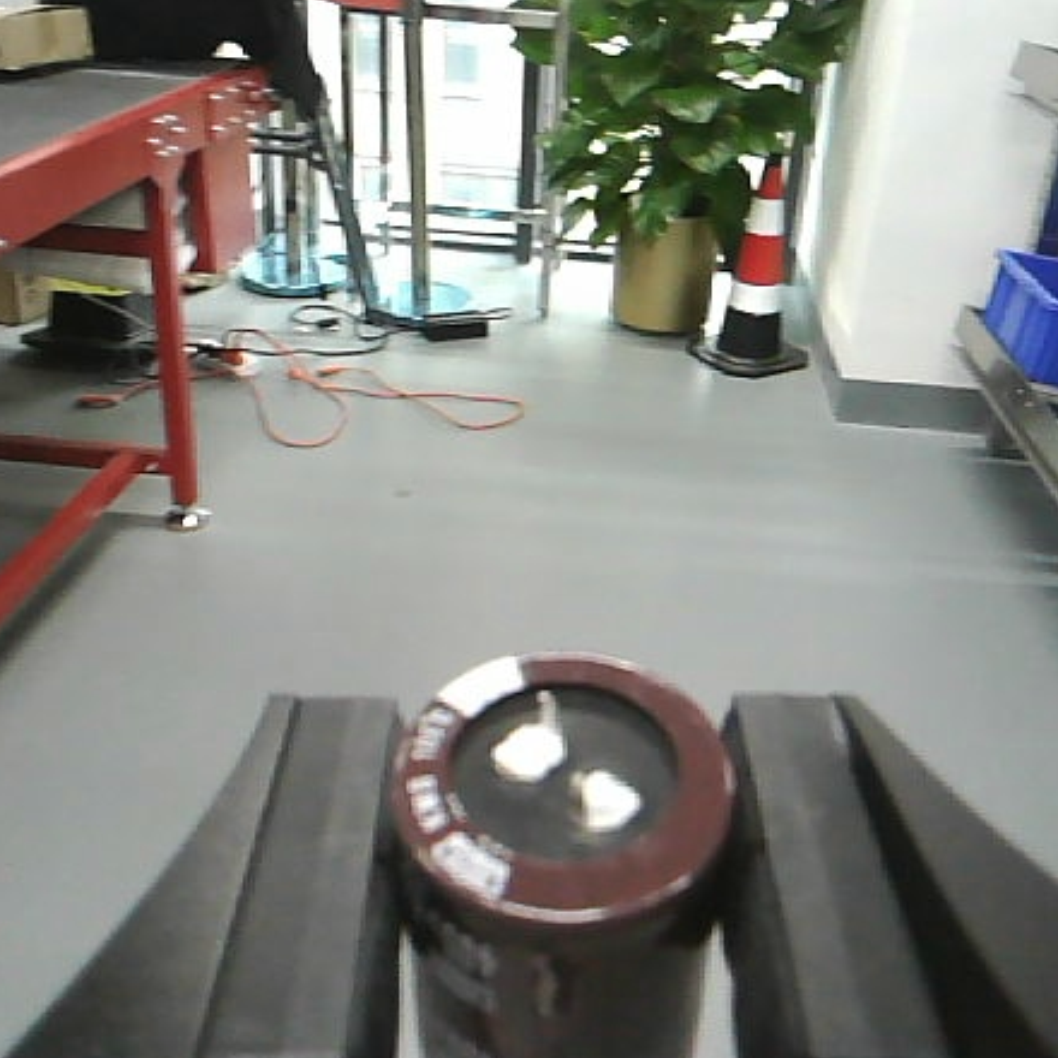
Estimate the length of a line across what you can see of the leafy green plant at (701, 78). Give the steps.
Physical size ≈ 57.9 cm
Edges: (571, 53), (812, 101)
Apparent size = √((812 - 571)² + (101 - 53)²) = 246 px
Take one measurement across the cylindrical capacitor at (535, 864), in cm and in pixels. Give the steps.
Physical size ≈ 2.5 cm
Edges: (405, 864), (717, 864)
Apparent size = 717 - 405 = 312 px
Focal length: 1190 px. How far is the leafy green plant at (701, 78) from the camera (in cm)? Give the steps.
Distance from the camera = focal length × physical size / apparent size = 1190 × 57.9 / 246 = 280.1 cm
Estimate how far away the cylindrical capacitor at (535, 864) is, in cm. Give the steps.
Distance from the camera = focal length × physical size / apparent size = 1190 × 2.5 / 312 = 9.5 cm
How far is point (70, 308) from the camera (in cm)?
272.3
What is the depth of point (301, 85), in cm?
236.7
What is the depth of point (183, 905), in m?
0.088
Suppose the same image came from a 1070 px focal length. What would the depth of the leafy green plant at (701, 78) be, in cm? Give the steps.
Distance from the camera = focal length × physical size / apparent size = 1070 × 57.9 / 246 = 251.8 cm
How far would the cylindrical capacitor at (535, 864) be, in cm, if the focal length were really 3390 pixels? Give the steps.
Distance from the camera = focal length × physical size / apparent size = 3390 × 2.5 / 312 = 27.2 cm
